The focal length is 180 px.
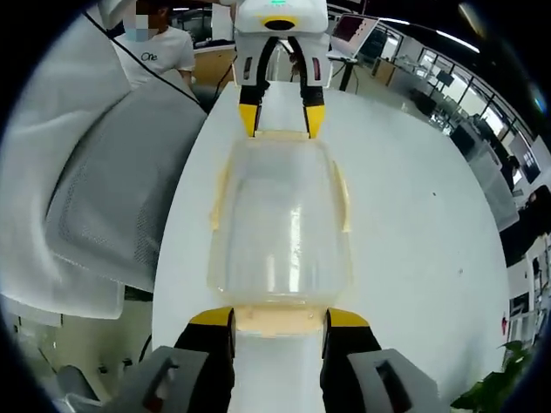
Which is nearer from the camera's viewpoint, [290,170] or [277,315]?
[277,315]

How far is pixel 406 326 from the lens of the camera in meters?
0.190

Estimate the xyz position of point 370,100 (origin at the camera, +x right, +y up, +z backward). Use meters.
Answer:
(0.386, 0.447, -0.596)

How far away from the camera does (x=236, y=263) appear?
17.7cm

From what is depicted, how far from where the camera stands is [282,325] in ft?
0.342

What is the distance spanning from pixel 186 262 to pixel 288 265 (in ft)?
0.487

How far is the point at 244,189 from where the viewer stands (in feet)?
0.718

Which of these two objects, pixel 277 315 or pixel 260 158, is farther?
pixel 260 158

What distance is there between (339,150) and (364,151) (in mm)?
73

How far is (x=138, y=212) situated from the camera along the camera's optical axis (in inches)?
9.35

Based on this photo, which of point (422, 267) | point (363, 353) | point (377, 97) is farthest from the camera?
point (377, 97)

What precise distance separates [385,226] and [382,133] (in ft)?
1.075

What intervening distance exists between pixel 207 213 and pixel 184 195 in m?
0.059

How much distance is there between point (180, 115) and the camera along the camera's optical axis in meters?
0.352

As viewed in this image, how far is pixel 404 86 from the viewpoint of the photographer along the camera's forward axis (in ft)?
9.614

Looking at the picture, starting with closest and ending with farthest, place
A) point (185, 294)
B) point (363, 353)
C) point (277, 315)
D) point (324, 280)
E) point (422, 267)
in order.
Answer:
point (363, 353)
point (277, 315)
point (324, 280)
point (185, 294)
point (422, 267)

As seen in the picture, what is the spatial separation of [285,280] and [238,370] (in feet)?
0.470

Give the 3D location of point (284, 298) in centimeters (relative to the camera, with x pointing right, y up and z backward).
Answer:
(0.9, -8.7, -15.9)

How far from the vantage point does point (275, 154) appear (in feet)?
0.763

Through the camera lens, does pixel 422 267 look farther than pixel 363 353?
Yes

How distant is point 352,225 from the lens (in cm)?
27.8

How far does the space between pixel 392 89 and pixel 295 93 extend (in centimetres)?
456.4

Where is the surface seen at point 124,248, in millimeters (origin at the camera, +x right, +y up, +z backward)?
(-215, -55, -190)
